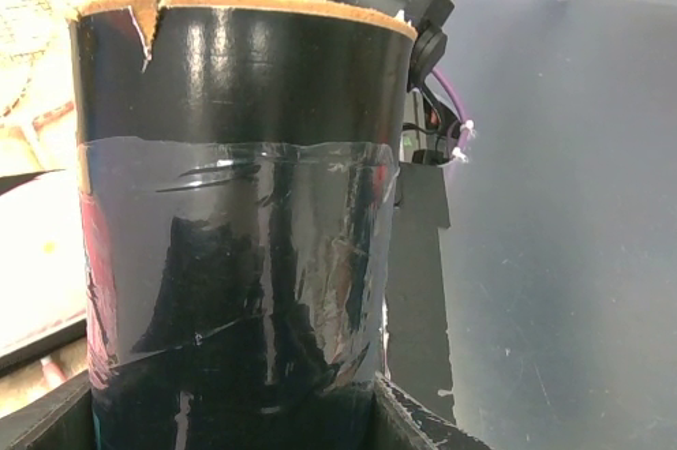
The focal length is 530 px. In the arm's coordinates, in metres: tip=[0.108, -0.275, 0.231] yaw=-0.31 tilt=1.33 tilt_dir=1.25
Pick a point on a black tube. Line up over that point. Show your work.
Black tube: at (239, 122)
Spot straight below the gripper: (236, 381)
Error right in the image ≈ -0.004 m
Error up in the image ≈ 0.012 m
Image right, in the arm's axes = (cos(yaw), sin(yaw)) = (cos(-0.31), sin(-0.31)) = (0.952, -0.305)
Image up, in the arm's axes = (-sin(yaw), cos(yaw)) = (0.305, 0.952)
Move = error right · image right + error up · image up = -0.004 · (0.952, -0.305) + 0.012 · (0.305, 0.952) = (0.000, 0.013) m
Goal = tip + move = (0.108, -0.275) + (0.000, 0.013) = (0.108, -0.262) m
Distance to move = √(0.000² + 0.013²) = 0.013 m
Lined up already (within 0.02 m)? 0.013 < 0.02, so yes
